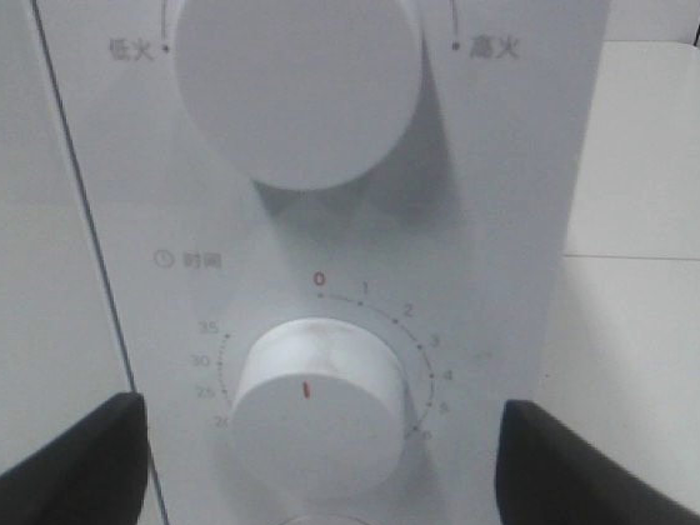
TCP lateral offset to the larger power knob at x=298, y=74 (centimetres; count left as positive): +0.5
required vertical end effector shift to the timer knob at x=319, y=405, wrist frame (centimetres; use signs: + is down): -0.6
